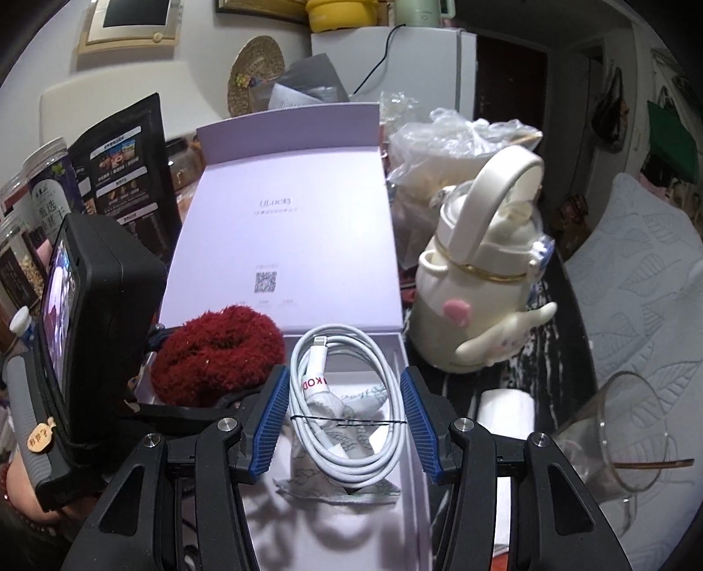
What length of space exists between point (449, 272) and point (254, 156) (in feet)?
0.875

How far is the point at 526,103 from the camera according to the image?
6.745 feet

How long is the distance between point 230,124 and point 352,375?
31.4 cm

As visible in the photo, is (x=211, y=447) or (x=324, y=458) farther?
(x=324, y=458)

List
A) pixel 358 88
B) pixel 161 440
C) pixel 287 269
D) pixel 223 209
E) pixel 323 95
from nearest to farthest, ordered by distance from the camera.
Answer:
pixel 161 440 < pixel 287 269 < pixel 223 209 < pixel 323 95 < pixel 358 88

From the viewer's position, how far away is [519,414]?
0.173 metres

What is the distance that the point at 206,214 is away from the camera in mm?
258

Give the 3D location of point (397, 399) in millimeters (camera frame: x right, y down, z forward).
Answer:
(25, 47, 122)

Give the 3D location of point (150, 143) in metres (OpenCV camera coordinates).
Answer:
(-0.226, -0.181, 0.214)

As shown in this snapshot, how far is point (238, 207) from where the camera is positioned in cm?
25.7

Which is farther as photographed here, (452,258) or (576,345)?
(576,345)

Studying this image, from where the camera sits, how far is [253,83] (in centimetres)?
39.6

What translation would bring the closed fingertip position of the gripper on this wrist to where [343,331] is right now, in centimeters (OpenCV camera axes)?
(-0.2, -2.0, 0.9)

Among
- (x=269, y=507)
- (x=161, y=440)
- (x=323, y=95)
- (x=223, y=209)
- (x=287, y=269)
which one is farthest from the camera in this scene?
(x=323, y=95)

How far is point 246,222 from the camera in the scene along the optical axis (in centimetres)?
24.9

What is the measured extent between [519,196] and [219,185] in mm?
301

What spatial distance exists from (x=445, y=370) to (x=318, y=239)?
16.6cm

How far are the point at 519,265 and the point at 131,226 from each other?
1.321ft

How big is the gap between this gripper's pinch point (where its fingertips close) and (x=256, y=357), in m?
0.062

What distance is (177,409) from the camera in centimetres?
11.0

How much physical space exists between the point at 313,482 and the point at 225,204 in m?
0.274

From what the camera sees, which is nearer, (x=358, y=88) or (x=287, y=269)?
(x=287, y=269)

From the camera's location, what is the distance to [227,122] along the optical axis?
249mm

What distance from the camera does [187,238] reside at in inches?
9.73

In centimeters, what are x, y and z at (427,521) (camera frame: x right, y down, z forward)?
(4.6, 12.4, 10.8)

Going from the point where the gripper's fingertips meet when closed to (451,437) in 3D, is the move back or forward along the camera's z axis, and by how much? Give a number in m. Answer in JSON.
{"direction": "back", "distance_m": 0.057}

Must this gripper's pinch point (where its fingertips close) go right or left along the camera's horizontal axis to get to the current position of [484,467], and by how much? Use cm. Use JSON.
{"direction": "right", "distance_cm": 3.6}
